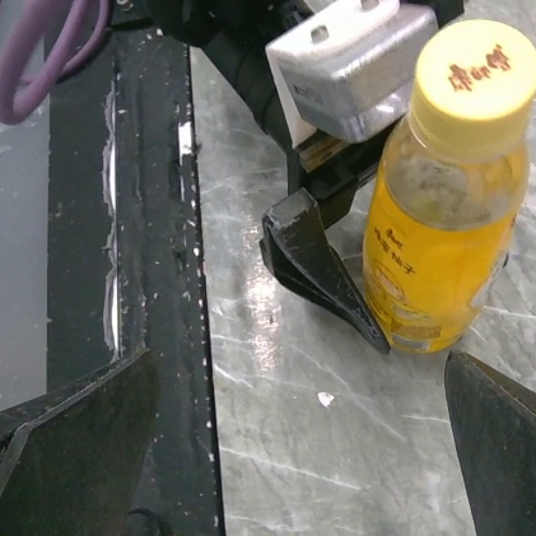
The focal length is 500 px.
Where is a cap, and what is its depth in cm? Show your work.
Position in the image: (479, 70)
Opposite edges: (417, 72), (530, 107)
Apparent span = sqrt((530 - 417)^2 + (107 - 72)^2) = 118 px
Actual span ≈ 2.8 cm
Depth = focal length * actual span / apparent span = 500 * 2.8 / 118 = 11.9 cm
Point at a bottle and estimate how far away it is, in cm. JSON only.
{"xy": [453, 166], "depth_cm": 13.8}
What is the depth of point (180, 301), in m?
0.35
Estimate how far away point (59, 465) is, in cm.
9.5
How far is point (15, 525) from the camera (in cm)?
8.2
